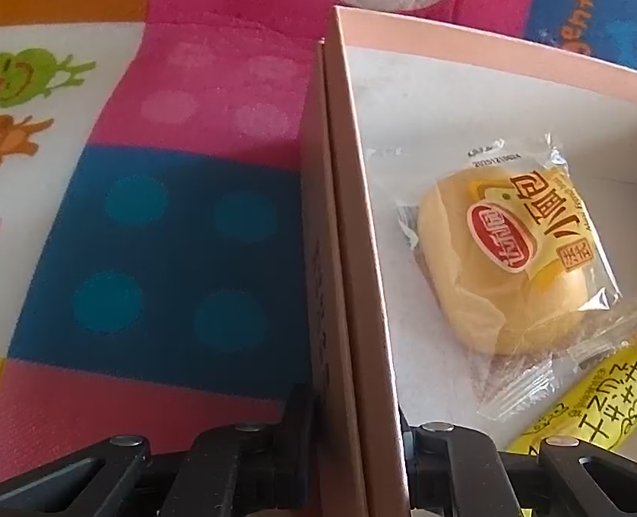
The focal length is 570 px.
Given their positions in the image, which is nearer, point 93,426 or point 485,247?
point 93,426

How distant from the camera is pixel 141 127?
22.5cm

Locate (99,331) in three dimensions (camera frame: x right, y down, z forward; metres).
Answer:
(-0.069, 0.023, 0.169)

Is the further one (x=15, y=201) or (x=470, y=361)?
(x=15, y=201)

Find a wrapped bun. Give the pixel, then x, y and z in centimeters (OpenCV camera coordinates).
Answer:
[520, 266], at (6.3, 0.2, 17.2)

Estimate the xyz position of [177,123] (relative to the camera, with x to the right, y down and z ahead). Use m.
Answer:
(-0.059, -0.056, 0.228)

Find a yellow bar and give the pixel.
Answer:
(611,395)

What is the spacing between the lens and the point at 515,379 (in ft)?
0.566

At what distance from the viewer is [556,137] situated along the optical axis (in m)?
0.218

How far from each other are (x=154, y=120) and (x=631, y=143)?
210 mm

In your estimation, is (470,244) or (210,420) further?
(470,244)

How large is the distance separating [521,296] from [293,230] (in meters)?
0.082

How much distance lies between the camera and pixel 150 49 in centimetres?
26.1

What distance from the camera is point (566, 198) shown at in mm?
182

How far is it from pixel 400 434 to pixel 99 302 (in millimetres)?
117

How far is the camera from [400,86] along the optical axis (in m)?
0.195

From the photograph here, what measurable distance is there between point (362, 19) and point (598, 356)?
141 millimetres

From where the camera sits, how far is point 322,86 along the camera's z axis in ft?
0.566

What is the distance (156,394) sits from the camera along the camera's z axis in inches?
6.33
